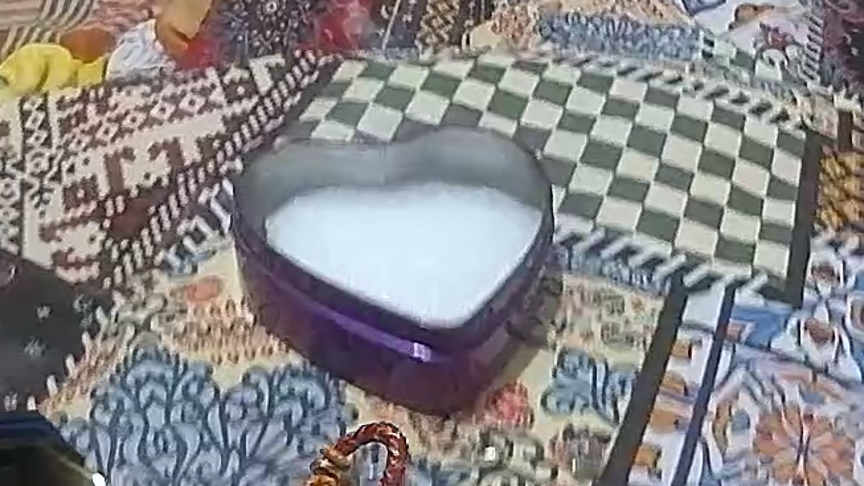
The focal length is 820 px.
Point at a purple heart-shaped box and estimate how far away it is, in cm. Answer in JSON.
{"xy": [462, 253], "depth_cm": 24.1}
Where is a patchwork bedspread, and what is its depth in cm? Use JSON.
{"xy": [830, 474], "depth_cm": 19.3}
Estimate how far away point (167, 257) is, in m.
0.301
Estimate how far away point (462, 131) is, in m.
0.268
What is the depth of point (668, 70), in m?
0.323
